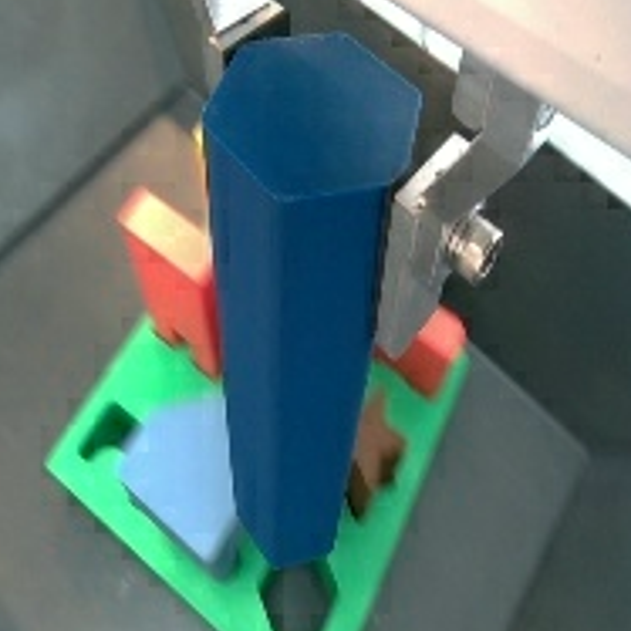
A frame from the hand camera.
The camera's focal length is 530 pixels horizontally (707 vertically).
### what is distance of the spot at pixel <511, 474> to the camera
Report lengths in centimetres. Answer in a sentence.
I'd say 43.5 cm.

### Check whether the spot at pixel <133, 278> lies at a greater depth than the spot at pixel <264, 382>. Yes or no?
Yes

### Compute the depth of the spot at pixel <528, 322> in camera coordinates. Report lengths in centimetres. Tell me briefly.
Looks like 43.6 cm.

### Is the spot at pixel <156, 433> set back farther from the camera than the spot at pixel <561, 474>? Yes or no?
No

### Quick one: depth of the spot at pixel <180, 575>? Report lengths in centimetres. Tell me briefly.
About 34.1 cm from the camera.

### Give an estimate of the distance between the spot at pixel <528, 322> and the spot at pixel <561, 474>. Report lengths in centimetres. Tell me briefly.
About 10.0 cm apart.

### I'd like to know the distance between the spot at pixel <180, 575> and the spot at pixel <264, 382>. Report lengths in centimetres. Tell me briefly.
Best guess: 23.6 cm.

